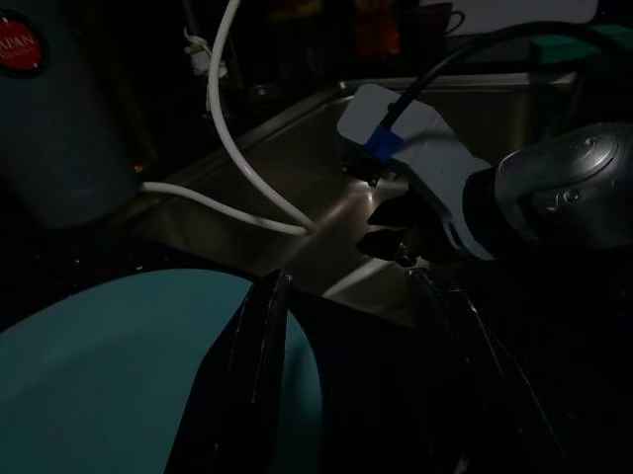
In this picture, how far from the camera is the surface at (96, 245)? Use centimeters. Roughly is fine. 35
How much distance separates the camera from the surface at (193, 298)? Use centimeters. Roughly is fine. 24
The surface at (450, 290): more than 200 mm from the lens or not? no
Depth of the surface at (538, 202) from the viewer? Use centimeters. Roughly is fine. 21
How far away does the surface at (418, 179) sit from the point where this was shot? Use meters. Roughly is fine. 0.23
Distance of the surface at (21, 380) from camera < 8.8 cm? no
